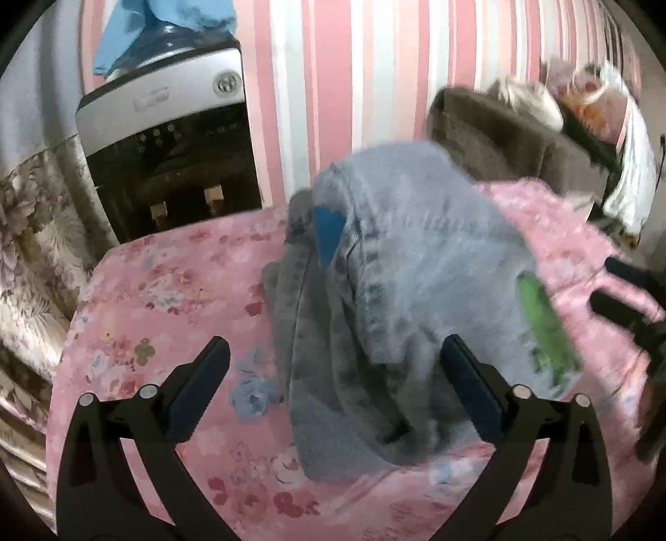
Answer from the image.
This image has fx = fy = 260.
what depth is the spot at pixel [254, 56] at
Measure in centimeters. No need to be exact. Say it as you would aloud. Fifty-two centimetres.
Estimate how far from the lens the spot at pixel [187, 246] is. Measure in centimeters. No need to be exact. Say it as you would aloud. Thirty-three centimetres.
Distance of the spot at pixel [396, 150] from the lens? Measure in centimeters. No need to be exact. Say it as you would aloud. Twenty centimetres.
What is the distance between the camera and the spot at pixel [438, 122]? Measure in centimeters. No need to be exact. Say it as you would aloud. Seventy-eight centimetres.
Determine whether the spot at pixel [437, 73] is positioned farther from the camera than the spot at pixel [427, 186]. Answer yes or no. Yes.
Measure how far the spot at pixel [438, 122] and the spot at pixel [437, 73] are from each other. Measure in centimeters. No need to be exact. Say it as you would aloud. Nineteen centimetres.
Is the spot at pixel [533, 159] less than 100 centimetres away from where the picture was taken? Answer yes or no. Yes.
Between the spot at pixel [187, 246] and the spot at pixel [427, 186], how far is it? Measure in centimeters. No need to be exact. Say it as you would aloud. Thirty-two centimetres.
